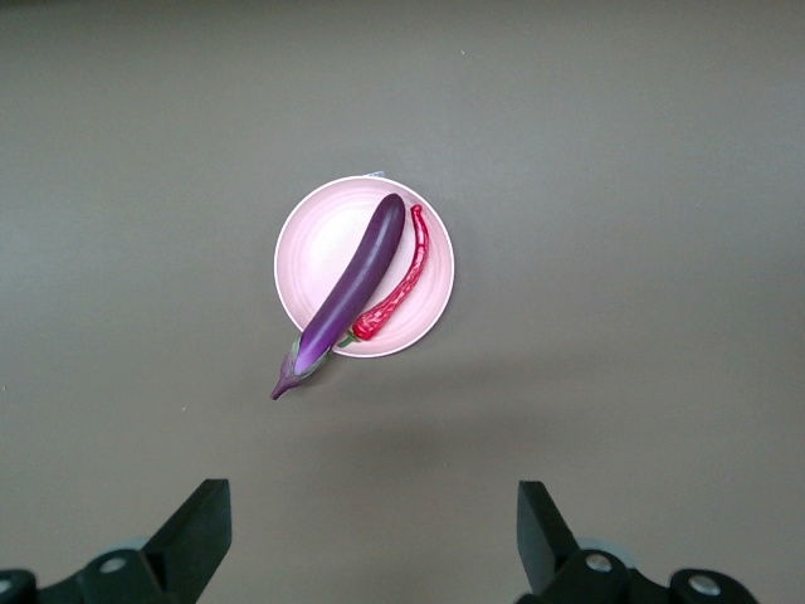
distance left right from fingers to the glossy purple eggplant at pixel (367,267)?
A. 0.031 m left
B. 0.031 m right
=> A
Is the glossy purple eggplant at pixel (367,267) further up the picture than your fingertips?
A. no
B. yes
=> B
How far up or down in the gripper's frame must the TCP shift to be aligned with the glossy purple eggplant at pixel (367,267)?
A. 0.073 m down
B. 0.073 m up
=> B
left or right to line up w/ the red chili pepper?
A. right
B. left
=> B
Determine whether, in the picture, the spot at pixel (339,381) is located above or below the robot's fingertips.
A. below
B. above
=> B
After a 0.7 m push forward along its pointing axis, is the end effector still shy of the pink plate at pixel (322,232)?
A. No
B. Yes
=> A
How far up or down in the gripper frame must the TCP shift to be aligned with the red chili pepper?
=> 0.015 m up
